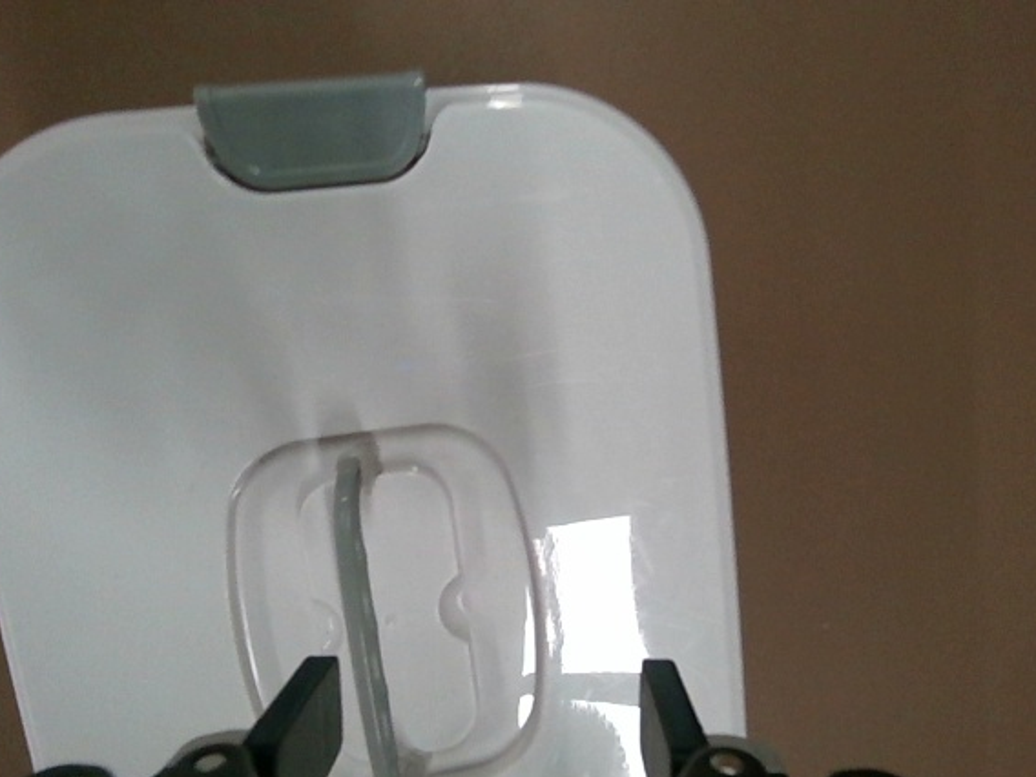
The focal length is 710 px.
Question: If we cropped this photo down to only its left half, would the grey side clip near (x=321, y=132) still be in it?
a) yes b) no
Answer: a

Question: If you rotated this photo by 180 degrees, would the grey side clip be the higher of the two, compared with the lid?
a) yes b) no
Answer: b

